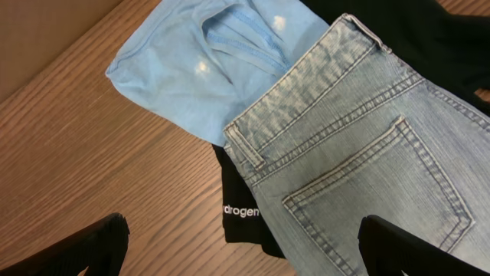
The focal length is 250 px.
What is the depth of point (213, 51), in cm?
25.8
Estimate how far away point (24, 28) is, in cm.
26.8
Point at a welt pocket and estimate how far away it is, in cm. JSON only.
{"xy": [390, 183], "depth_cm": 21.9}
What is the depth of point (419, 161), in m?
0.215
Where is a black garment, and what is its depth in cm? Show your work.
Pixel: (246, 227)
Endpoints: (222, 214), (254, 198)
Size in pixels = sqrt((254 - 222)^2 + (214 - 198)^2) = 36 px
Actual size ≈ 3.9 cm
Distance from the camera = focal length * actual size / size in pixels = 250 * 3.9 / 36 = 27.1 cm
